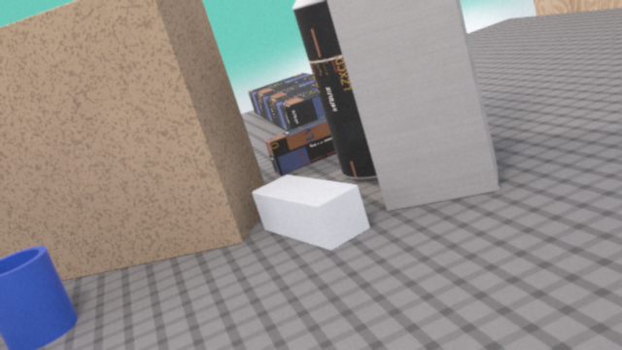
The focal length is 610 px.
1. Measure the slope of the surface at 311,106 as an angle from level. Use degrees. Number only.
90
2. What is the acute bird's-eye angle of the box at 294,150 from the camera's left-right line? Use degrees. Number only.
21
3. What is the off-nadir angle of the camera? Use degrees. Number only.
74
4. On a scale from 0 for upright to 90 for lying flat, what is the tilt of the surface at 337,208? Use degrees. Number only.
0
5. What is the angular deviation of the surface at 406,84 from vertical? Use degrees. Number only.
0
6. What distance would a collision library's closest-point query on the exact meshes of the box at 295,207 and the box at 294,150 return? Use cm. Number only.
10
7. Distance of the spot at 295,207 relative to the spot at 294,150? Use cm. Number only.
16
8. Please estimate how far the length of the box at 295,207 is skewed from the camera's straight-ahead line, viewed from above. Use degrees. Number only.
30
